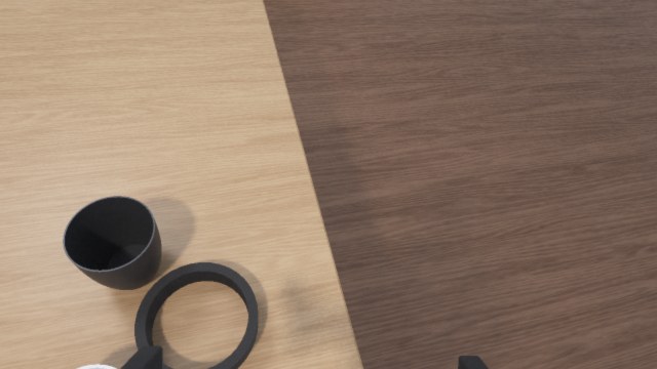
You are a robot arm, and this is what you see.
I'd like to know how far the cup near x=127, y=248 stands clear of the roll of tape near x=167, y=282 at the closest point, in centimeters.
0.8
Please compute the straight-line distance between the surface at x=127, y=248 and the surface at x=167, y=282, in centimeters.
6.2
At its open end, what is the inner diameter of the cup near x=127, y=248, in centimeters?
5.9
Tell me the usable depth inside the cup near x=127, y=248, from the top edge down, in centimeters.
6.5
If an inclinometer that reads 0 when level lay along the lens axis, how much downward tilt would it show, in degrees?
56
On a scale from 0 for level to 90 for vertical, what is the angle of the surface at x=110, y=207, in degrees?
88
